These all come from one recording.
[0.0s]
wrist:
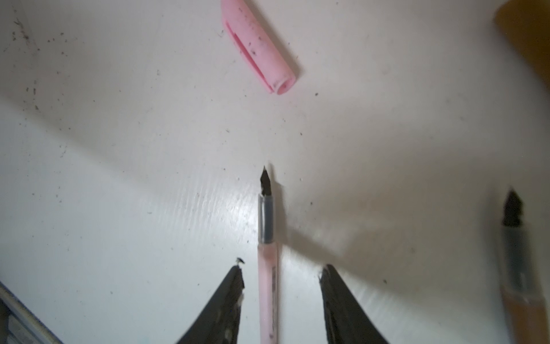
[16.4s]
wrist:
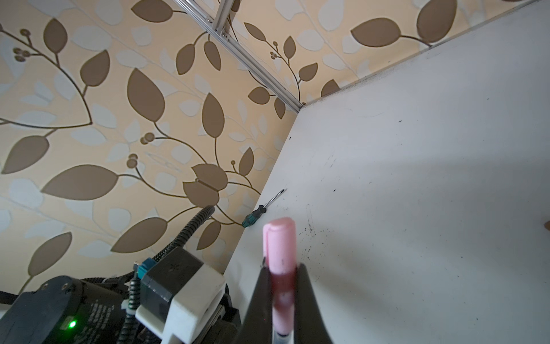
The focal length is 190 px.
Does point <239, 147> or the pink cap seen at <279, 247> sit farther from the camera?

Point <239, 147>

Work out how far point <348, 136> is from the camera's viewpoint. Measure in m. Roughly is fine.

0.50 m

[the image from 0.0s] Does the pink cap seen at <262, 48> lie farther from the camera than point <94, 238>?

Nope

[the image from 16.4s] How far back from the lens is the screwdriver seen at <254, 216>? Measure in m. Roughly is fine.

0.64 m

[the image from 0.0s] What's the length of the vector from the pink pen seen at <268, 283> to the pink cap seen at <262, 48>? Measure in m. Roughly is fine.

0.13 m

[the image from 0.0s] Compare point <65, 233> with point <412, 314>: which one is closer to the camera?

Point <412, 314>

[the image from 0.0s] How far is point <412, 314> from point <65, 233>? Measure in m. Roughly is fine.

0.28 m

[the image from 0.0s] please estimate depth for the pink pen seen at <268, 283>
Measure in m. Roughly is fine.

0.12 m

